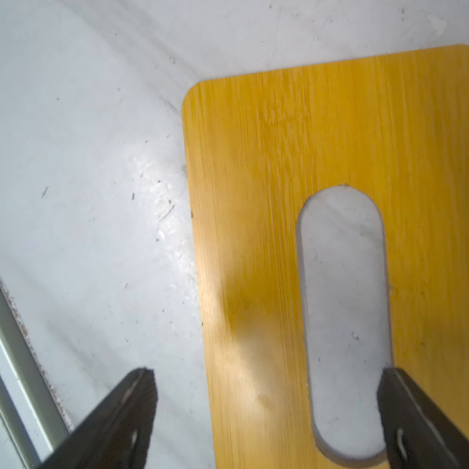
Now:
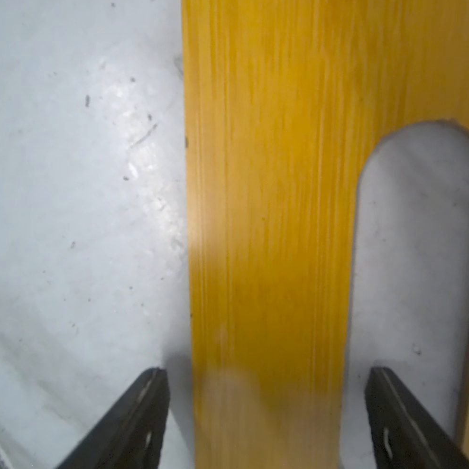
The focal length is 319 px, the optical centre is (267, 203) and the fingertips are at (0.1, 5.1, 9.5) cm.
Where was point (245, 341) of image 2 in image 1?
[238, 339]
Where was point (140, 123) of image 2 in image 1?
[164, 206]
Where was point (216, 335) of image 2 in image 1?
[219, 336]
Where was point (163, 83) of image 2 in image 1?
[177, 181]
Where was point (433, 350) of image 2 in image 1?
[366, 335]
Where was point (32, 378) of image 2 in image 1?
[100, 381]
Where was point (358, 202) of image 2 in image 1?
[299, 239]
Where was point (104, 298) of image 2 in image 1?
[146, 320]
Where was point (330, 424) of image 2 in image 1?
[302, 396]
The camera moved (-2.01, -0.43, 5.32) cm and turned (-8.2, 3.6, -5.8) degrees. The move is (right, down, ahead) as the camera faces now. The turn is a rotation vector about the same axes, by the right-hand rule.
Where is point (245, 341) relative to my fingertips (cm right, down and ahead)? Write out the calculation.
Same point in image 1: (238, 339)
Lens distortion: small
Without the rotation = (238, 339) rotated by (8.2, -3.6, 5.8) degrees = (209, 284)
Parallax in y = 284 - 341 = -57 px
Pixels from centre = 284 - 203 = 81 px
Depth = (focal length * move down - pixels from centre * move ahead) / parallax = (319 * (-0.43) - 81 * 5.32) / (-57) = (-137.17 - 430.92) / (-57) = -568.09 / (-57) = 10.0 cm
Right of the camera ~ -0.7 cm
Down from the camera ~ 4.0 cm
Offset = (right, down, depth) - fingertips = (-0.7, 4.0, 10.0) - (0.1, 5.1, 9.5) = (-0.8, -1.1, 0.5) cm
Between the fingers? maybe
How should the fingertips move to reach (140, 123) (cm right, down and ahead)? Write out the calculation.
Same point in image 1: (164, 206)
Lens distortion: small, but non-square pixels can throw off triangulation
Estimated depth ~ 8.7 cm
Right of the camera ~ -3.5 cm
Down from the camera ~ -2.0 cm
Offset = (right, down, depth) - fingertips = (-3.5, -2.0, 8.7) - (0.1, 5.1, 9.5) = (-3.6, -7.1, -0.8) cm
Between the fingers? no
